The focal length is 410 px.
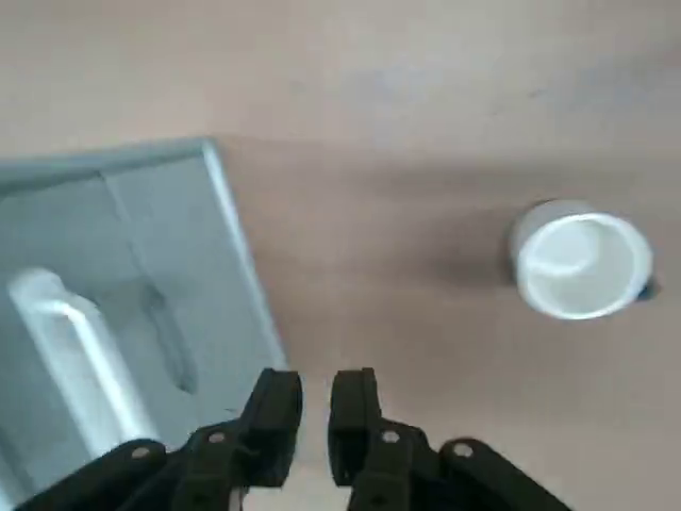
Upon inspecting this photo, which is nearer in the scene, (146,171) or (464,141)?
(146,171)

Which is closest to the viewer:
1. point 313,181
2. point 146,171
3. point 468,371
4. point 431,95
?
point 146,171

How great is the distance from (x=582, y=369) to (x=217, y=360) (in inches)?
15.89

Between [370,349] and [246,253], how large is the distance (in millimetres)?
195

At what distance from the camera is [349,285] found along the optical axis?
0.49 m

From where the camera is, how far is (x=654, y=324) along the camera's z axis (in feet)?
1.40

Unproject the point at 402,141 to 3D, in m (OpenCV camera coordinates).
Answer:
(0.061, -0.123, 0.425)

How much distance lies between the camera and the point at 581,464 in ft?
1.65

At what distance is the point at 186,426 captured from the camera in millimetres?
374

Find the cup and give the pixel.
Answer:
(580, 264)

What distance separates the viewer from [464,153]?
415 millimetres

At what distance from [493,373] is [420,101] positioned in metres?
0.32

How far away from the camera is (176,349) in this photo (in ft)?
1.23

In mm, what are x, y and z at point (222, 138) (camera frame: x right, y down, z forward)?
(-138, -139, 470)

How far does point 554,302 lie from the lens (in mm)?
372

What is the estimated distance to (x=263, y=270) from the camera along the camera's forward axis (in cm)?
51.5

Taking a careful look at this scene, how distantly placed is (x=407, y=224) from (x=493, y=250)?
0.316 ft

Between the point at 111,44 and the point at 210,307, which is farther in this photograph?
the point at 111,44
